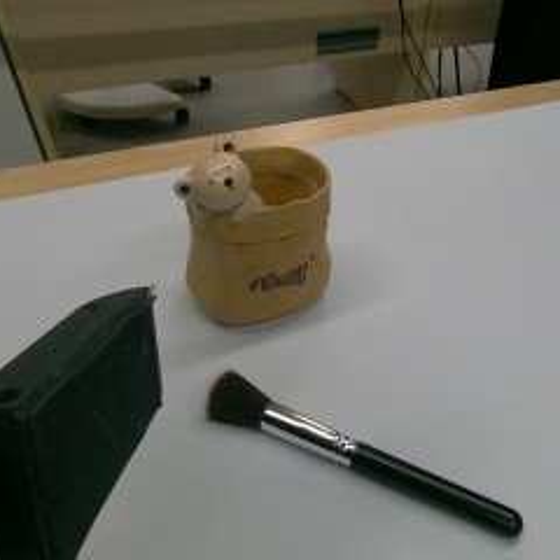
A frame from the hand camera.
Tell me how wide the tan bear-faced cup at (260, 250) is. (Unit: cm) 7.0 centimeters
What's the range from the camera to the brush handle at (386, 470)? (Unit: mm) 216 millimeters
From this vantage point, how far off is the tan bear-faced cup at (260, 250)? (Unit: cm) 25.5 centimeters
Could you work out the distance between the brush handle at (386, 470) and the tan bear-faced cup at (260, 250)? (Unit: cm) 11.9 centimeters
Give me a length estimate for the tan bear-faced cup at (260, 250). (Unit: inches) 3.9 inches
